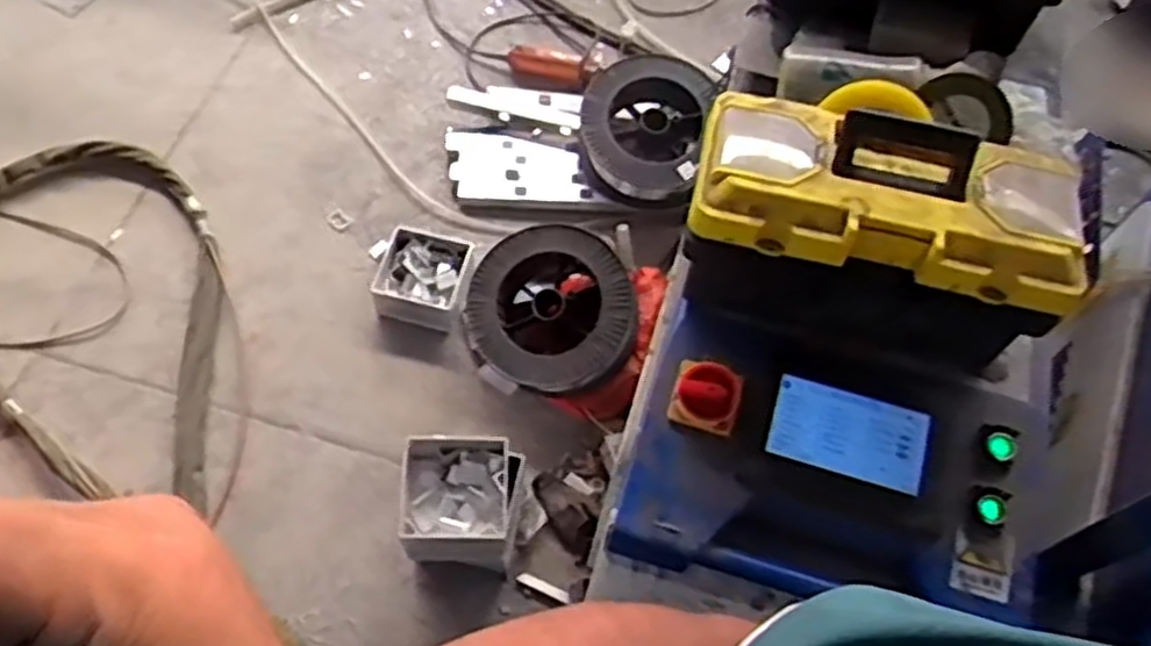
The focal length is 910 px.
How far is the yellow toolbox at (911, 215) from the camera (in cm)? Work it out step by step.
Edge pixels: (693, 189), (1089, 286)
Physical span ≈ 40.3 cm
Span in the image = √((1089 - 693)² + (286 - 189)²) = 408 px
Depth = focal length × physical span / span in the image = 910 × 40.3 / 408 = 89.9 cm
